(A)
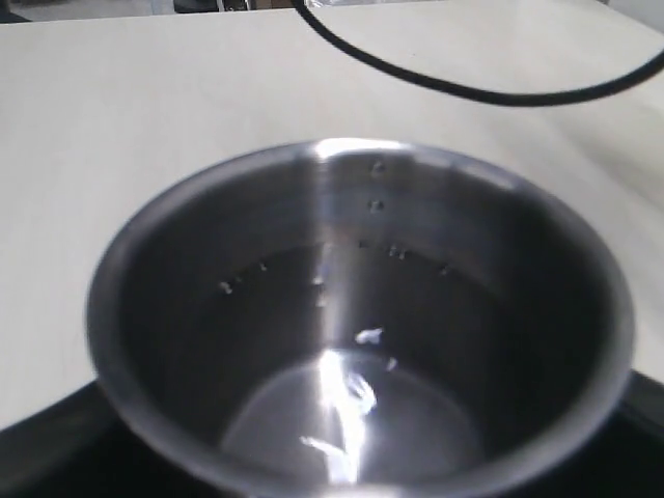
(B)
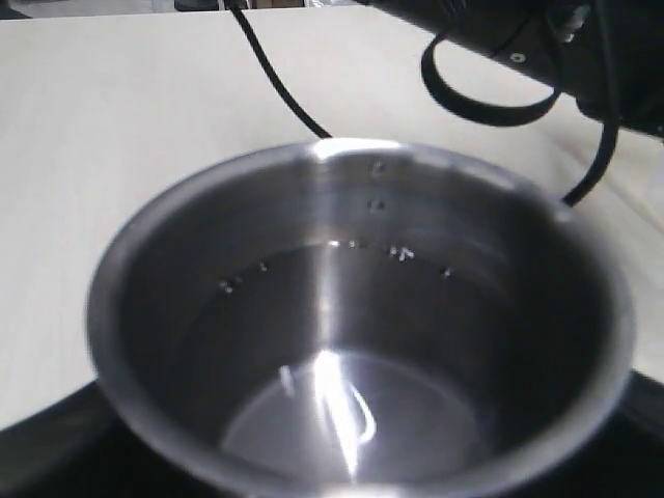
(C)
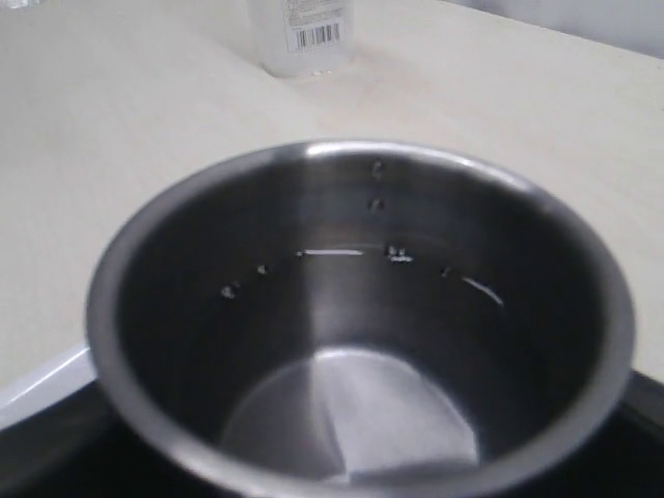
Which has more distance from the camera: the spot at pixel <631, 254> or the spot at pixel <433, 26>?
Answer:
spot at pixel <433, 26>
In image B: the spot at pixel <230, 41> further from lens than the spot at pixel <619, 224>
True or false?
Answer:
True
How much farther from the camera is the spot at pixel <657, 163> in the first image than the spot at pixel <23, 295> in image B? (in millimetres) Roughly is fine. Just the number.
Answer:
88
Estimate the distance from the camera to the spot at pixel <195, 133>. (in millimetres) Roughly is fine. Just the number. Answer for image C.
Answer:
299
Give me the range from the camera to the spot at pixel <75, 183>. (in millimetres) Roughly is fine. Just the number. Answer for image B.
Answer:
264
